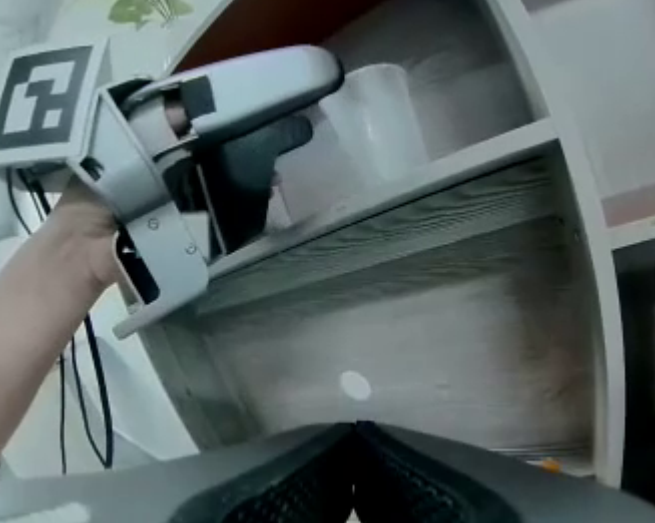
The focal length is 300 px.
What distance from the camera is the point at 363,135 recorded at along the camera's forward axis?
20.2 cm

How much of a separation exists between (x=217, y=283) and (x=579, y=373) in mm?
535

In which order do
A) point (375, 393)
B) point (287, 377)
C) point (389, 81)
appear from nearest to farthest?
point (389, 81), point (375, 393), point (287, 377)

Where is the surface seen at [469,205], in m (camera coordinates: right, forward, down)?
(0.133, 0.265, -0.054)

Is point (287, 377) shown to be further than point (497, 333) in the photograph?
Yes

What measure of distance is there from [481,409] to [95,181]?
420 mm

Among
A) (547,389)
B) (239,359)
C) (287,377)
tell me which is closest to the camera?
(547,389)

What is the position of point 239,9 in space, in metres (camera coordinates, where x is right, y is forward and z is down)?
(-0.084, 0.231, -0.229)

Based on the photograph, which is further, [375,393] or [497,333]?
[375,393]

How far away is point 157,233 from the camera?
0.480 ft

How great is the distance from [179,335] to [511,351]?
55.4cm

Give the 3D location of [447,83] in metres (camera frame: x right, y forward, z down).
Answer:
(0.113, 0.259, -0.176)

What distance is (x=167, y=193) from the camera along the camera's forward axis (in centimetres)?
13.9

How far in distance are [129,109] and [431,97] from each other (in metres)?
0.258

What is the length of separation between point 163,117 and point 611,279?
25.3 centimetres

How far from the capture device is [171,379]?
20.15 inches

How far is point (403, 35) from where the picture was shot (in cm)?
26.8

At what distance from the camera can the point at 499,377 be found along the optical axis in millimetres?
299

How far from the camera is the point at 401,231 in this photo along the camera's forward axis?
12.24 inches

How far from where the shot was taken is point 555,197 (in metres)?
0.216

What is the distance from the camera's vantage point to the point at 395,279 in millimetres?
342

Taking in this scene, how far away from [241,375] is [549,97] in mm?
619

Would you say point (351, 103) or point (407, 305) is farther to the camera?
point (407, 305)
